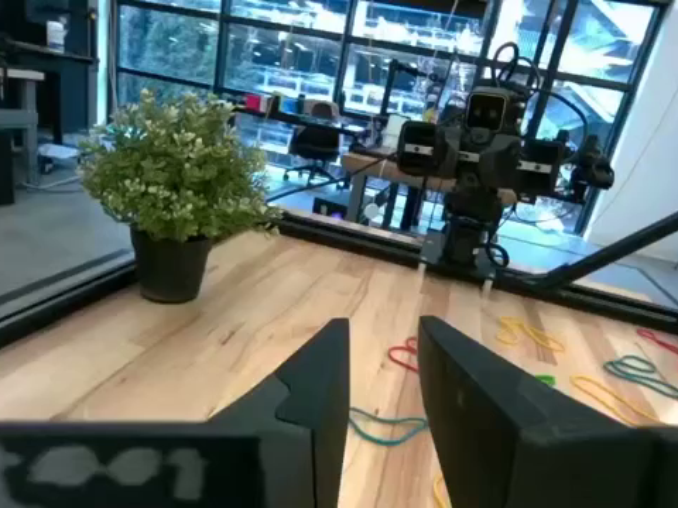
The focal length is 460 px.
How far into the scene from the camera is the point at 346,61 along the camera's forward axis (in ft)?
12.700

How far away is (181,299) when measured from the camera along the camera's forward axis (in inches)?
19.96

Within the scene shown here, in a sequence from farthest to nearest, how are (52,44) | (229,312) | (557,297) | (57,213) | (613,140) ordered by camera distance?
(613,140) → (52,44) → (57,213) → (557,297) → (229,312)

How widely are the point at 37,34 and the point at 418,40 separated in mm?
2957

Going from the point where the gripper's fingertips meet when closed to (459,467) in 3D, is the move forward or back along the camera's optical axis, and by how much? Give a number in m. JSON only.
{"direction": "back", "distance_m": 0.030}

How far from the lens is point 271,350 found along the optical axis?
1.478 ft

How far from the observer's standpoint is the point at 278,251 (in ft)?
2.376

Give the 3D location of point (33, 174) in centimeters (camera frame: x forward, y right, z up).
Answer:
(342.1, -227.7, 59.3)

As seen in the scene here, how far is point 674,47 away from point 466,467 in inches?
176.89

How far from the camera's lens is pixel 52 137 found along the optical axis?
12.480ft

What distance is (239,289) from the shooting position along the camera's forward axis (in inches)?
22.33

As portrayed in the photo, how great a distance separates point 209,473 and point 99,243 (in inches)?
125.49

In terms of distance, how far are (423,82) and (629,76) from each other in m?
1.650

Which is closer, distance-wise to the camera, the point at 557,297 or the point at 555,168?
the point at 555,168

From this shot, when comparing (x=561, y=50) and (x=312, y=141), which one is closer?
(x=312, y=141)

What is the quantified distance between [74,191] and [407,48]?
2969 mm

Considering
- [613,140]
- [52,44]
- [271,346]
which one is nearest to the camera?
[271,346]

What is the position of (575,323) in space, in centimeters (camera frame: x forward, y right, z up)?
(65.9, 34.6, -10.2)

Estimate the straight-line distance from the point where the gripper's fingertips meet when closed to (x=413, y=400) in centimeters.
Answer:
32.7

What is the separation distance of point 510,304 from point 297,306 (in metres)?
0.339

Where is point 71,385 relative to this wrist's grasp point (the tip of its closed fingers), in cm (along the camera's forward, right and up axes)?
(24.3, -21.8, -8.2)

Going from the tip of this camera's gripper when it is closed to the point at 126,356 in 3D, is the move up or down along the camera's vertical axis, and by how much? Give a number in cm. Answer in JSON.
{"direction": "down", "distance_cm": 6.9}

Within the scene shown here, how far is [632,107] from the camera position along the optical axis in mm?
3583

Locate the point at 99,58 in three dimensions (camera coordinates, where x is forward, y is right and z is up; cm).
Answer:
(401.7, -209.1, 170.8)

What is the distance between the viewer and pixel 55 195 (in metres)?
3.604

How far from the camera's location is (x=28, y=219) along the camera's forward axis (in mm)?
3026
